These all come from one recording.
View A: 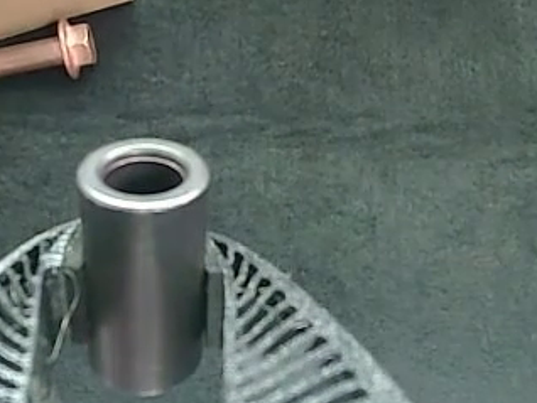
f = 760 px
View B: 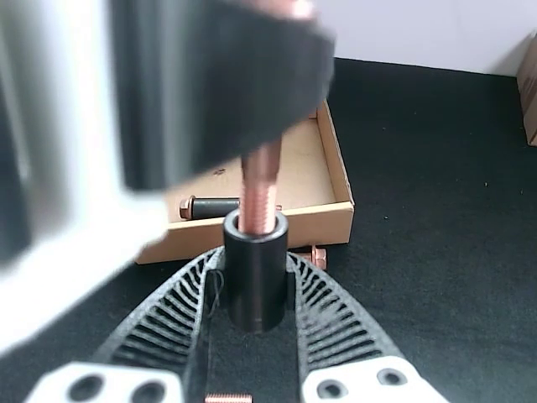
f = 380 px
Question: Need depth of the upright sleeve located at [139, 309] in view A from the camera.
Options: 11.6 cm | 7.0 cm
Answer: 11.6 cm

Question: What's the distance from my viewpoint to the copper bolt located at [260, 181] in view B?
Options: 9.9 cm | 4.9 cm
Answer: 9.9 cm

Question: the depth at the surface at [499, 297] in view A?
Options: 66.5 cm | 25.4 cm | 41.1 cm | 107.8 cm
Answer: 25.4 cm

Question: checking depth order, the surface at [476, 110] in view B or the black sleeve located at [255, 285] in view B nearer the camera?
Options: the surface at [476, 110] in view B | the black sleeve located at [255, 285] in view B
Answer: the black sleeve located at [255, 285] in view B

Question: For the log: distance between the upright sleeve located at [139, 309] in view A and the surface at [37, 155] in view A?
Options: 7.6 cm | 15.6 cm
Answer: 15.6 cm

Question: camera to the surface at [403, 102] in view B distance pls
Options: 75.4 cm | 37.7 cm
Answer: 37.7 cm

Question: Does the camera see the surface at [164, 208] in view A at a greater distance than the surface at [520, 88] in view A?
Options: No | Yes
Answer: No

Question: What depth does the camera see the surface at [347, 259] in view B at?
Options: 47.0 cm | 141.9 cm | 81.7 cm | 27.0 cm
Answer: 27.0 cm

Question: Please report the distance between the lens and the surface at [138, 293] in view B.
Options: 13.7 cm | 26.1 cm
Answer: 26.1 cm

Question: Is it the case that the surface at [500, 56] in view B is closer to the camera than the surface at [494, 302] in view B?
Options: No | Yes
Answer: No

